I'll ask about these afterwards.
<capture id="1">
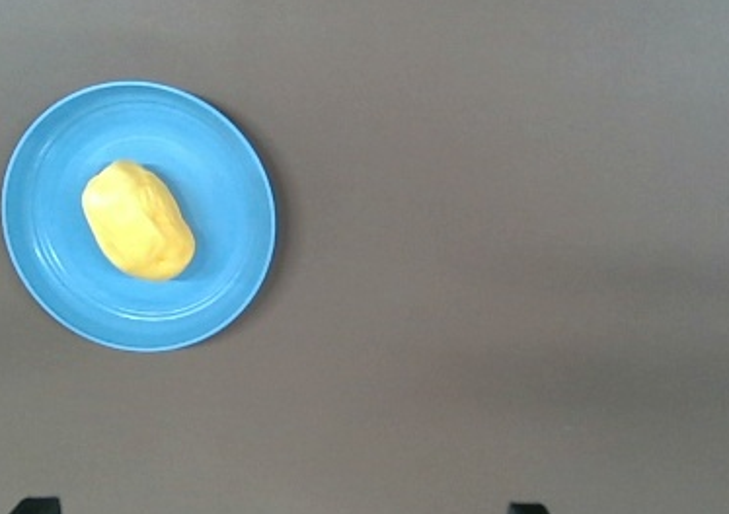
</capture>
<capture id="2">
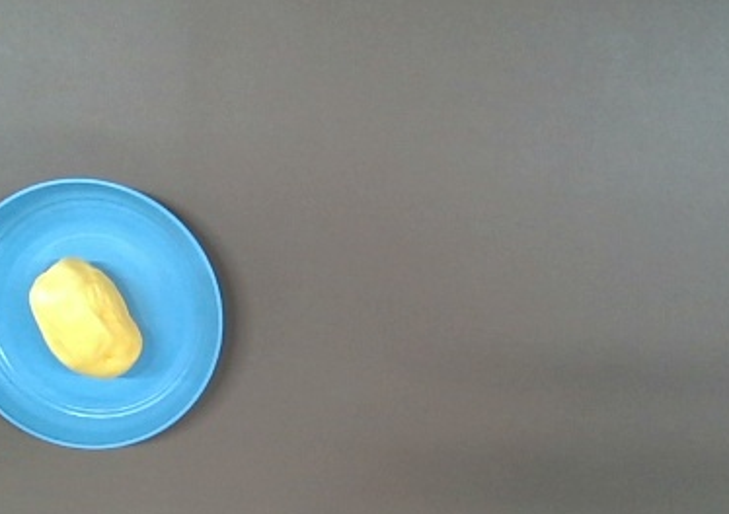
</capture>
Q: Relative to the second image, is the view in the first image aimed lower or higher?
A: lower
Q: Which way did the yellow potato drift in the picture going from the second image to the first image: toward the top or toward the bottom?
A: toward the top
